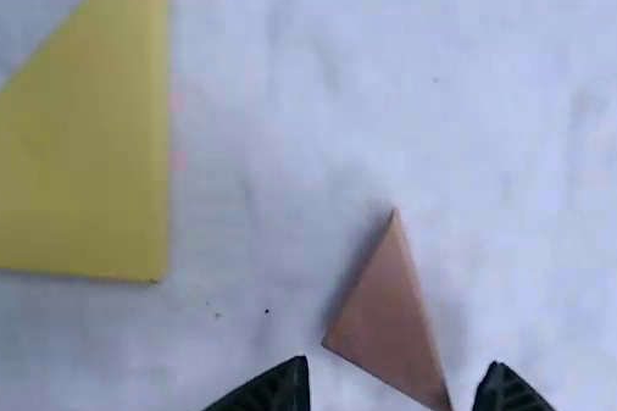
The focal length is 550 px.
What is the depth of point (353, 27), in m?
0.123
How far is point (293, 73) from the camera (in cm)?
12.6
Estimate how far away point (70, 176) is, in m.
0.130
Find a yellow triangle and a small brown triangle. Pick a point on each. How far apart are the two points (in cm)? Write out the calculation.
Yellow triangle: pixel (53, 183), depth ~ 13.1 cm
Small brown triangle: pixel (387, 296), depth ~ 13.2 cm
Difference in the image plane ~ 8.3 cm
Depth difference = 13.2 - 13.1 = 0.1 cm
Straight-line distance = sqrt(difference in the image plane**2 + depth difference**2) = sqrt(8.3**2 + 0.1**2) = 8.3 cm
